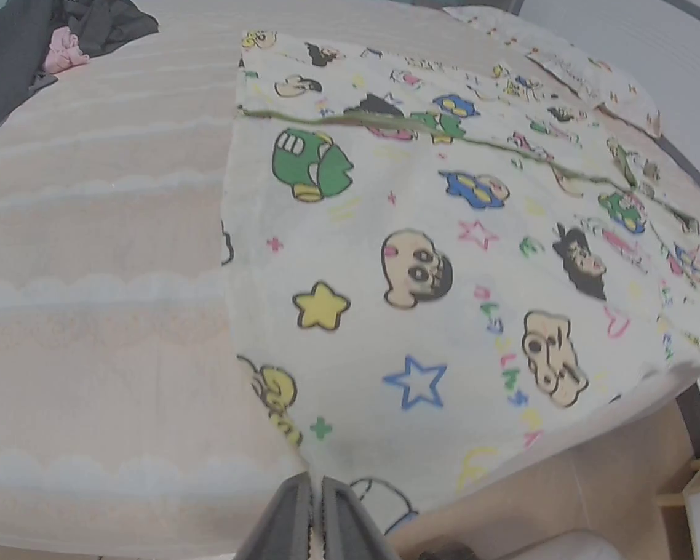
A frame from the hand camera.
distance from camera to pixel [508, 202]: 21 centimeters
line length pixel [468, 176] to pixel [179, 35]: 48 centimeters
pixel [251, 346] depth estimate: 12 centimeters
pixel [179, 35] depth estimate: 38 centimeters
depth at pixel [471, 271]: 16 centimeters
